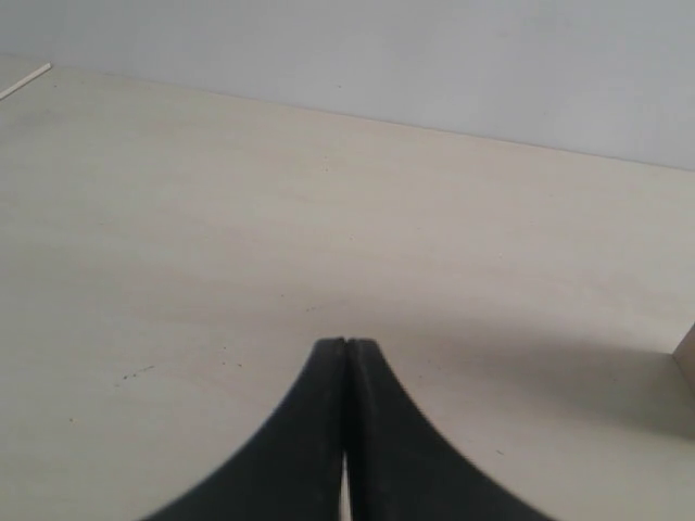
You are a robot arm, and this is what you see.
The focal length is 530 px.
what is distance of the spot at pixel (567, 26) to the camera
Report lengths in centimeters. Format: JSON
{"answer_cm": 58.9}
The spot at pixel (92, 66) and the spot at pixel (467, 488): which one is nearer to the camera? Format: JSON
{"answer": "spot at pixel (467, 488)"}
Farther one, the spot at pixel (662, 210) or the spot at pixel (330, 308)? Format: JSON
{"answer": "spot at pixel (662, 210)"}
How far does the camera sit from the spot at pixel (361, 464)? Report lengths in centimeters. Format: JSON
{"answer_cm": 8.3}
